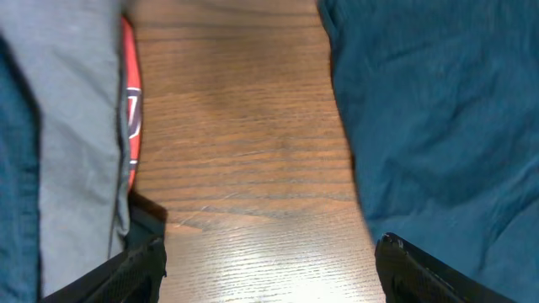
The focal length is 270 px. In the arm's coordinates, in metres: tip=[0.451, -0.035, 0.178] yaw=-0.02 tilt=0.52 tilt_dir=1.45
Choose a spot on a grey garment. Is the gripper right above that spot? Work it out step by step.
Grey garment: pixel (62, 33)
Spot straight below the gripper: (259, 195)
Error right in the image ≈ -0.168 m
Error up in the image ≈ 0.140 m
Image right, in the arm's axes = (cos(yaw), sin(yaw)) = (cos(-0.02), sin(-0.02)) = (1.000, -0.020)
Image up, in the arm's axes = (-sin(yaw), cos(yaw)) = (0.020, 1.000)
Move = error right × image right + error up × image up = -0.168 × (1.000, -0.020) + 0.140 × (0.020, 1.000) = (-0.165, 0.143) m
Goal = tip + move = (0.451, -0.035) + (-0.165, 0.143) = (0.286, 0.108) m
Distance to move = √((-0.165)² + 0.143²) = 0.218 m
Lined up (within 0.02 m)? 0.218 ≥ 0.02, so no
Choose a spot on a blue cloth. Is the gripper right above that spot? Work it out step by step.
Blue cloth: pixel (434, 72)
Spot straight below the gripper: (259, 195)
Error right in the image ≈ 0.186 m
Error up in the image ≈ 0.133 m
Image right, in the arm's axes = (cos(yaw), sin(yaw)) = (cos(-0.02), sin(-0.02)) = (1.000, -0.020)
Image up, in the arm's axes = (-sin(yaw), cos(yaw)) = (0.020, 1.000)
Move = error right × image right + error up × image up = 0.186 × (1.000, -0.020) + 0.133 × (0.020, 1.000) = (0.189, 0.129) m
Goal = tip + move = (0.451, -0.035) + (0.189, 0.129) = (0.640, 0.094) m
Distance to move = √(0.189² + 0.129²) = 0.229 m
Lined up (within 0.02 m)? 0.229 ≥ 0.02, so no
